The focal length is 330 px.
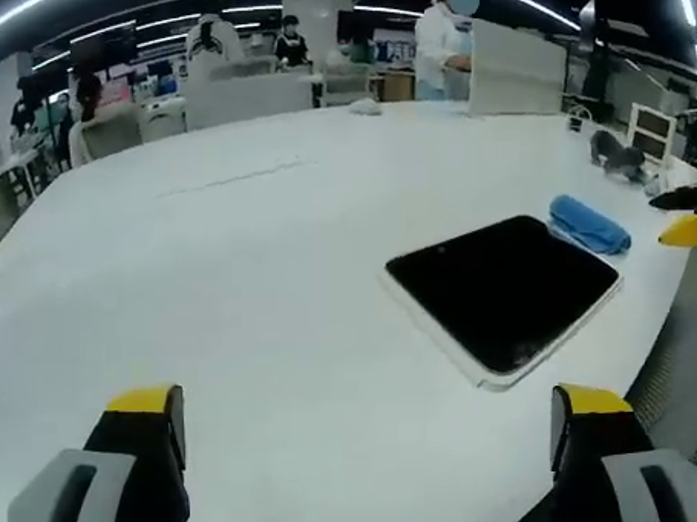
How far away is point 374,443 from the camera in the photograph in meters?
0.176

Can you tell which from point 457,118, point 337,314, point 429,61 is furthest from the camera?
point 429,61

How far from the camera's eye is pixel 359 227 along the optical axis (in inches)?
15.47

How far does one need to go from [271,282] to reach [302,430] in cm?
16.2

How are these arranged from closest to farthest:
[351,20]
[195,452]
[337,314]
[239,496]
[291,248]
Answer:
1. [239,496]
2. [195,452]
3. [337,314]
4. [291,248]
5. [351,20]

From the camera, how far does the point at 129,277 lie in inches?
13.11

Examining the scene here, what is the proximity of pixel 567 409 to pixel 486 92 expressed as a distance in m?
1.221

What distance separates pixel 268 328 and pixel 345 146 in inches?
21.51

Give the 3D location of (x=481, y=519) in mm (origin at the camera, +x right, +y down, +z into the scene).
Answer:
(72, 144, 125)

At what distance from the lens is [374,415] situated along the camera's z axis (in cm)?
19.3

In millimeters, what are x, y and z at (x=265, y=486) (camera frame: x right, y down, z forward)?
(-51, 132, 154)

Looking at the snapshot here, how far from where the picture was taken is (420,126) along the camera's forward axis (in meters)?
0.869

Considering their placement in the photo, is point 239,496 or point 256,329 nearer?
point 239,496

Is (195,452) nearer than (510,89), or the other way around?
(195,452)

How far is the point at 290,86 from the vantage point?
44.79 inches

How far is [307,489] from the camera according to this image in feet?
0.501

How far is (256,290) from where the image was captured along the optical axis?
1.003 ft

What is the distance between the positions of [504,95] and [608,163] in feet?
2.147

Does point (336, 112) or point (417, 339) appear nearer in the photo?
point (417, 339)

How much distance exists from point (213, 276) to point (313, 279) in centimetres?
11.1

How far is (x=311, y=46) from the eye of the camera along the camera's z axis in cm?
439.6

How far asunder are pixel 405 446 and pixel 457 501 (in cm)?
4.9

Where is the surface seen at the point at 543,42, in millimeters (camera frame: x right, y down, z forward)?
(841, -973, 991)
